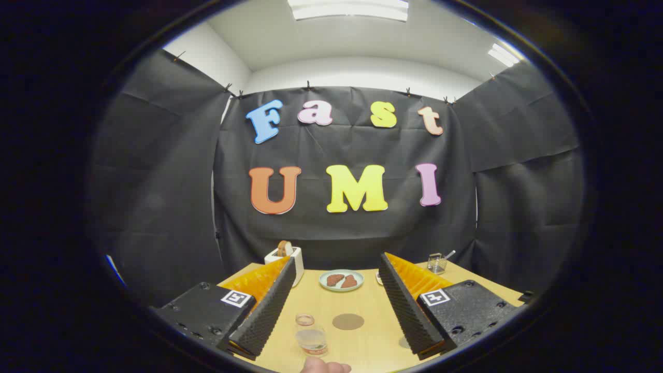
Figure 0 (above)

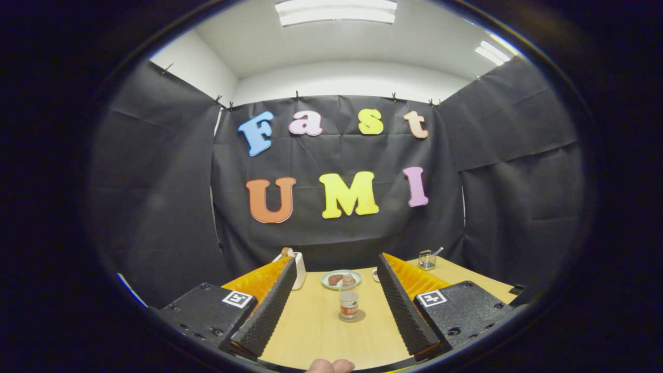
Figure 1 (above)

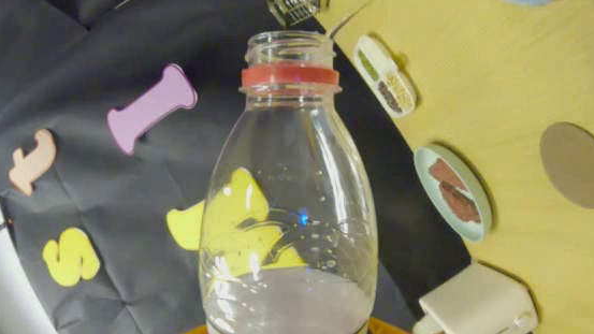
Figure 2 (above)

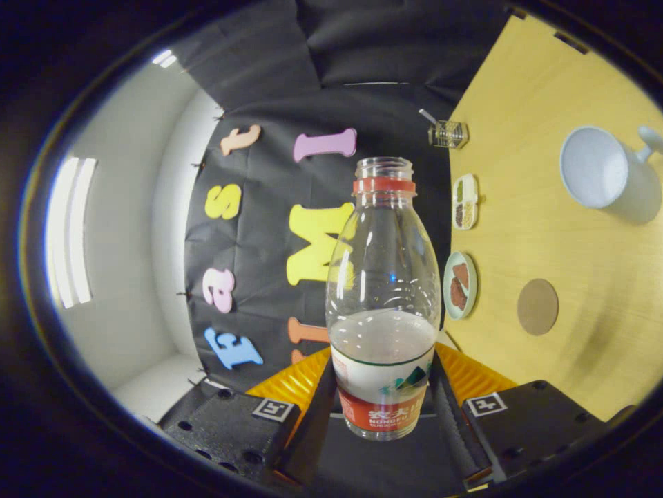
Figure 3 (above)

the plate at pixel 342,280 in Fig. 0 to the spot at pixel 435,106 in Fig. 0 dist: 160.9 cm.
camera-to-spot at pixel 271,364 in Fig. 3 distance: 93.8 cm.
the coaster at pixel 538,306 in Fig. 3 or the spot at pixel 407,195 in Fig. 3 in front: The spot at pixel 407,195 in Fig. 3.
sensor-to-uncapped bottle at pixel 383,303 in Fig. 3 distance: 9.4 cm.
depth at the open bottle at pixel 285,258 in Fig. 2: 9.4 cm.
